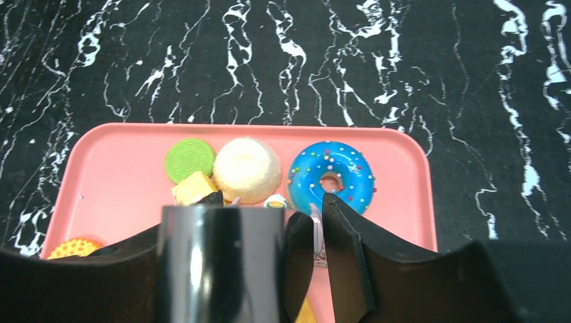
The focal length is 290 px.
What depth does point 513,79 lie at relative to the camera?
0.27m

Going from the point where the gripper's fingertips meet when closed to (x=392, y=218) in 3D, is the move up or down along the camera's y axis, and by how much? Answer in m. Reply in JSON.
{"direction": "down", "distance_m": 0.025}

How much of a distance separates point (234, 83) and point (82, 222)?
0.18 metres

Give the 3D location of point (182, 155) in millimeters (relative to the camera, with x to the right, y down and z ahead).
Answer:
(-89, -8, 253)

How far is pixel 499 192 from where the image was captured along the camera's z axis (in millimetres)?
237

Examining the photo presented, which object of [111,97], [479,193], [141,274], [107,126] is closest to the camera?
[141,274]

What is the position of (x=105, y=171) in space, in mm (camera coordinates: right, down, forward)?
(-161, 7, 258)

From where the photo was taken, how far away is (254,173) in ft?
0.73

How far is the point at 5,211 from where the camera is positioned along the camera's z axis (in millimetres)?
257

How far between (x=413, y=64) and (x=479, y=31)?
0.260ft

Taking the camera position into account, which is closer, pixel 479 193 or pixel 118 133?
pixel 479 193

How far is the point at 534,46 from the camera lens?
0.28m

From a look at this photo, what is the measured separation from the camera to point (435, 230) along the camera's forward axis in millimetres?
231

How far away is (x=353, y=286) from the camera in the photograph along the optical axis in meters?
0.08

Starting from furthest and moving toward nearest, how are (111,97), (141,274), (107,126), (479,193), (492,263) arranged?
(111,97) → (107,126) → (479,193) → (141,274) → (492,263)

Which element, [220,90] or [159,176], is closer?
[159,176]

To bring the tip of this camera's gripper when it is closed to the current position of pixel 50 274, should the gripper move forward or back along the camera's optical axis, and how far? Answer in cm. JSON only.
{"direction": "back", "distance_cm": 10.6}

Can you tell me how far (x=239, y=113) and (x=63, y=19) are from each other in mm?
240

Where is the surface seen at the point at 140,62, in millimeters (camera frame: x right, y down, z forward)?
(-150, -105, 299)

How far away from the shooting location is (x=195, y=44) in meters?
0.30

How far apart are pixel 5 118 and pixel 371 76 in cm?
36.2

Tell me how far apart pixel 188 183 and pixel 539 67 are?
33.1 cm

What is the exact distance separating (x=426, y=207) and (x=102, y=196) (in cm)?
27.1

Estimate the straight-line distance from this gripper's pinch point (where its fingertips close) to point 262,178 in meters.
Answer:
0.07

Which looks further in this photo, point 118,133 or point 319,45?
point 319,45

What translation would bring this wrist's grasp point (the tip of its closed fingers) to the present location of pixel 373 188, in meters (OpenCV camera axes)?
(0.074, 0.001, 0.071)

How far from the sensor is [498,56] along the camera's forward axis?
0.908ft
